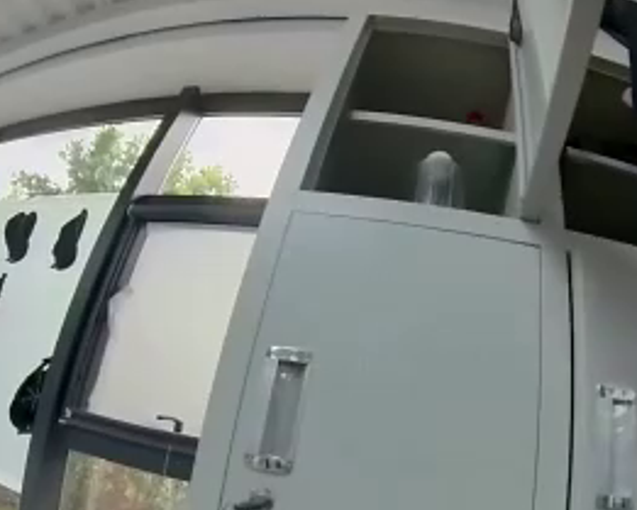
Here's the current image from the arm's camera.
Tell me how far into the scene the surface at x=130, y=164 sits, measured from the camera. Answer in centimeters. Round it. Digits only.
168
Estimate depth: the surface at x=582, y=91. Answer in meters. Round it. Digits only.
0.57
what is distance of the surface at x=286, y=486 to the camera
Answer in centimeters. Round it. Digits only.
25
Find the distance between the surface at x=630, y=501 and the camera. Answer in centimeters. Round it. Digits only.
19
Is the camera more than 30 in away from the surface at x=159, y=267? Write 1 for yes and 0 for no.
1
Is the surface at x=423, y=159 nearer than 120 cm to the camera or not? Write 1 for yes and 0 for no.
1
